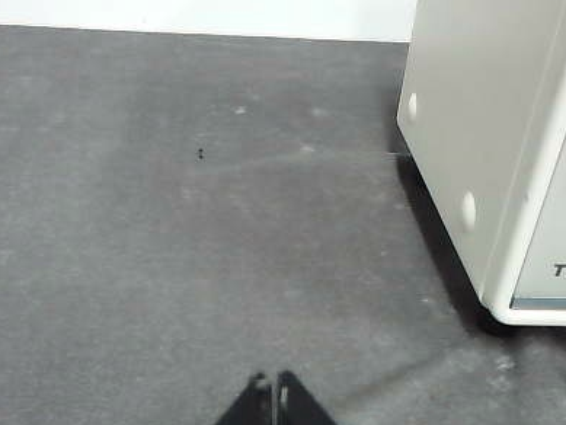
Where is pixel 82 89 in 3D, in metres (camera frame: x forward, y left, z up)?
(0.552, 0.167, 0.102)

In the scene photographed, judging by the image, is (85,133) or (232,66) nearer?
(85,133)

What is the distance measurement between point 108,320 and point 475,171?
0.602 feet

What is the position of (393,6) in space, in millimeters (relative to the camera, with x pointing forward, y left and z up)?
(703, -116, 216)

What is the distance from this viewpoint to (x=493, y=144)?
0.281m

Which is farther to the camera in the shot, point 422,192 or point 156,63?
point 156,63

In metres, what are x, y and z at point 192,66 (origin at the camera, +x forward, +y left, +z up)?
(0.616, 0.084, 0.136)

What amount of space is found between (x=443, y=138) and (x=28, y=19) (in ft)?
1.660

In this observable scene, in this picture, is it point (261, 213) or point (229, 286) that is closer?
point (229, 286)

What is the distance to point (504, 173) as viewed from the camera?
269 millimetres

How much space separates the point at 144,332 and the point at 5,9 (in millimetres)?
506

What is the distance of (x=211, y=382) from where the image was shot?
28.0cm

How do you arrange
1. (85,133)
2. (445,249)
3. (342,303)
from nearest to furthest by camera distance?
(342,303), (445,249), (85,133)

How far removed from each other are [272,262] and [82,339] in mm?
109

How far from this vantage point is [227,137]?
49.1 cm

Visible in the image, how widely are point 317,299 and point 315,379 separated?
5.6 cm

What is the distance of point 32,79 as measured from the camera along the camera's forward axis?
1.853 ft

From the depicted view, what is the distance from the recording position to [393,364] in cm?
29.6

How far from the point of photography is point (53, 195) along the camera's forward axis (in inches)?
15.93

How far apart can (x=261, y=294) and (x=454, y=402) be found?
10.7 centimetres

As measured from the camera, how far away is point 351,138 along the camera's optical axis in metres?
0.500

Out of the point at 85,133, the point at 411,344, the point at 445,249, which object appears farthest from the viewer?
the point at 85,133

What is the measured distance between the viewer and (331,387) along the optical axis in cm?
28.1
